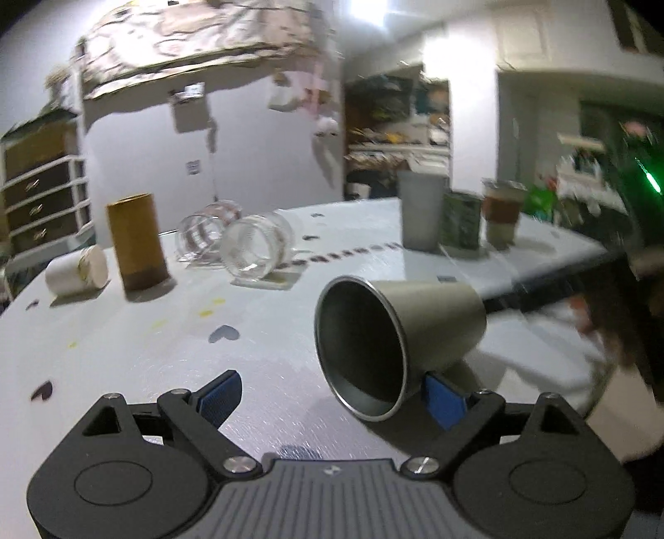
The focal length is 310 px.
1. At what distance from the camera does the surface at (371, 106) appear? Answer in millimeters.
Roughly 3116 mm.
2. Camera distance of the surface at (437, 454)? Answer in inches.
Roughly 2.5 in.
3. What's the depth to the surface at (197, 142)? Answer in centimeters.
Roughly 101.4 cm.
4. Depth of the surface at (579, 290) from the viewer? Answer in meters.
Roughly 0.131 m.
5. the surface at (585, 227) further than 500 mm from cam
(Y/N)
Y.
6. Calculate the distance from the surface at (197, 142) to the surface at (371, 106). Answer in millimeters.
Roughly 2887 mm.
